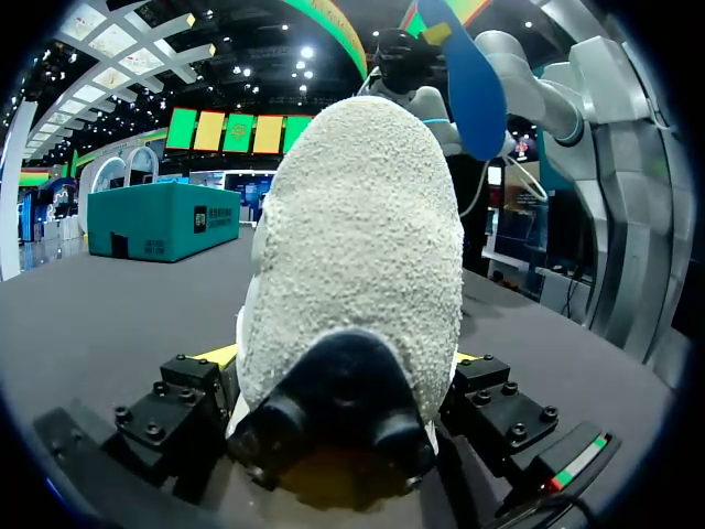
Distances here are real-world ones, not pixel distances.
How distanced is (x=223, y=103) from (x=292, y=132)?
233.1cm

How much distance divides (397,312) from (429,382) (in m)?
0.02

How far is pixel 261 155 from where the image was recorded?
5497 mm

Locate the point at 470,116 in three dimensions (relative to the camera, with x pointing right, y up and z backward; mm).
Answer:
(156, 183, -215)

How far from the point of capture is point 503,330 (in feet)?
0.64

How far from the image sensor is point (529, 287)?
184.8 cm

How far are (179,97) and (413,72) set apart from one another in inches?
304.99

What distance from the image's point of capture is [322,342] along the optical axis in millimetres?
51

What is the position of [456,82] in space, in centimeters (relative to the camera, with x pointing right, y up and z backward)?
(14.3, 23.3, -20.5)

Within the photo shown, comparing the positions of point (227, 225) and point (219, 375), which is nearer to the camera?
point (219, 375)

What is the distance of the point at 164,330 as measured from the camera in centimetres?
14.1

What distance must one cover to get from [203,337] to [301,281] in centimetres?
14.4

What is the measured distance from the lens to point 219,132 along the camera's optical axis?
4995 mm

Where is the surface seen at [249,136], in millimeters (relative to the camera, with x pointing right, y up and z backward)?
(-2582, 3456, -5261)

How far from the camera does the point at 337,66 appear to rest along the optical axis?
404.0cm

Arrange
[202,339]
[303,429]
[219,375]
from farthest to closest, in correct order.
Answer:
[202,339] > [219,375] > [303,429]

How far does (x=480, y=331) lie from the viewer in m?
0.20

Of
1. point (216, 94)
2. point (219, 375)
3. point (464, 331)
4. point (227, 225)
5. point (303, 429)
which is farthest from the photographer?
point (216, 94)

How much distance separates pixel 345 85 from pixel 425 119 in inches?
237.86

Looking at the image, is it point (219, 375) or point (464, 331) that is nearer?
point (219, 375)

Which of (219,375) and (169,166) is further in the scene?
(169,166)

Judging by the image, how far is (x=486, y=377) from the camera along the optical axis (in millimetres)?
63

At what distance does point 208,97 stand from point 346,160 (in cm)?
753.7
